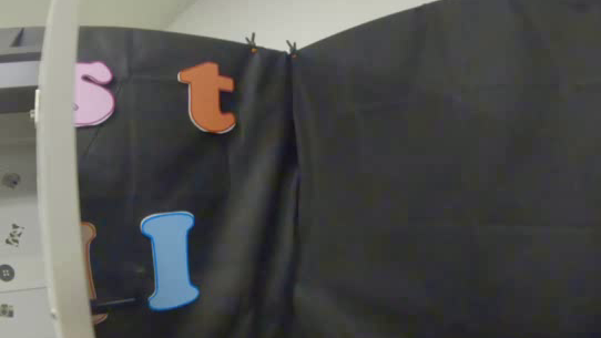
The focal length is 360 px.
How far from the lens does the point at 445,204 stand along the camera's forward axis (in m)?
0.792

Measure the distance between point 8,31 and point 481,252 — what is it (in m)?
1.276

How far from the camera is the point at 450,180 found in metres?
0.791

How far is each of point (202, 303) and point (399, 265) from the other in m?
0.543

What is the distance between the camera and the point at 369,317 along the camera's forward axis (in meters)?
0.870

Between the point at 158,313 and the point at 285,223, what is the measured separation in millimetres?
483

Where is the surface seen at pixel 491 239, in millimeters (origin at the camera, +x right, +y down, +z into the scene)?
(417, 135, 694)

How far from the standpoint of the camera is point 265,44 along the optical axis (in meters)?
1.299

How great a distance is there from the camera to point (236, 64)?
113.3 centimetres

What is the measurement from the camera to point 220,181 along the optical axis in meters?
1.000

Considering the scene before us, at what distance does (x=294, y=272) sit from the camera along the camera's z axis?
108.6 cm

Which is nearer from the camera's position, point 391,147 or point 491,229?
point 491,229

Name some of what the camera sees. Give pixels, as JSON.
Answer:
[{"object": "cabinet door", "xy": [64, 185]}]

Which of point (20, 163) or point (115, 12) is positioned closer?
point (20, 163)

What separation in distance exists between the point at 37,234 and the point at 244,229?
22.17 inches

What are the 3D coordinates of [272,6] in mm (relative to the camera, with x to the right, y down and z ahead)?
(-64, -858, 1497)

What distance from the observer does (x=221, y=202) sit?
999 mm

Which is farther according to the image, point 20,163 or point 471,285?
point 471,285
